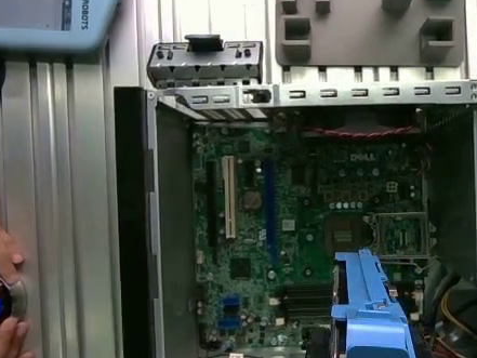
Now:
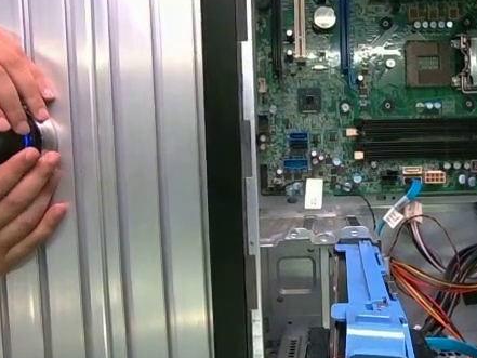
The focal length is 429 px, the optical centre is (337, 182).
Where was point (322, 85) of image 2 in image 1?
[252, 256]
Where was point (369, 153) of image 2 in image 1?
[291, 314]
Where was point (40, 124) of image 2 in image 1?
[11, 287]
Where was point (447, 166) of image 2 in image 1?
hidden
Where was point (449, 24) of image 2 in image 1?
[359, 204]
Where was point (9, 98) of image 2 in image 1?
out of view
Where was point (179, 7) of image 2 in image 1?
hidden
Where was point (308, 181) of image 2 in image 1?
[231, 355]
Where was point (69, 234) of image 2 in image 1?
out of view
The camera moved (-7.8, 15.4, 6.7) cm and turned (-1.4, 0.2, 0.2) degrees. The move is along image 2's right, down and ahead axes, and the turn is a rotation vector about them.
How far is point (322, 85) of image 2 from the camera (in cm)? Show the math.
Same point in image 1: (252, 256)
Lens distortion: small
Without the rotation = (252, 256) rotated by (1.4, -0.2, -0.2) degrees = (251, 246)
Shift in y = 246 - 85 = 161 px
Pixels from centre = 246 - 182 = 64 px
Depth = (focal length * move down - pixels from centre * move ahead) / shift = (429 * 15.4 - 64 * 6.7) / 161 = (6606.6 - 428.8) / 161 = 6177.8 / 161 = 38.4 cm
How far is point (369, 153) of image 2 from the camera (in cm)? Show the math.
Same point in image 1: (291, 314)
Lens distortion: small
Without the rotation = (291, 314) rotated by (1.4, -0.2, -0.2) degrees = (290, 303)
Shift in y = 303 - 153 = 150 px
Pixels from centre = 303 - 182 = 121 px
Depth = (focal length * move down - pixels from centre * move ahead) / shift = (429 * 15.4 - 121 * 6.7) / 150 = (6606.6 - 810.7) / 150 = 5795.9 / 150 = 38.6 cm
